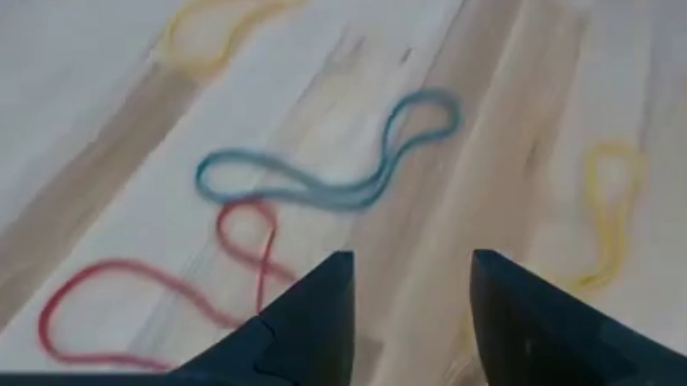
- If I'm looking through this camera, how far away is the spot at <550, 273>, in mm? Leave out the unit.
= 241
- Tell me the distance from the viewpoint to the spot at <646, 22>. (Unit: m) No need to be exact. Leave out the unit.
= 0.35
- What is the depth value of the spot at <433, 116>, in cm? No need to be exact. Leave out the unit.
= 28
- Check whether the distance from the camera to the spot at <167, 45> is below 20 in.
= yes
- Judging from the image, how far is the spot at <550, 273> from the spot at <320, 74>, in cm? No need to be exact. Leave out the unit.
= 15
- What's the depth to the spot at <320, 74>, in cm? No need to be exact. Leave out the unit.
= 29
